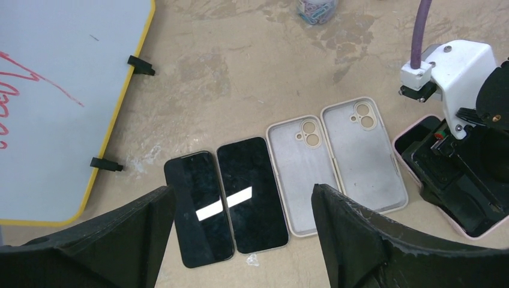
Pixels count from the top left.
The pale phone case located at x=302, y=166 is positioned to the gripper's right.
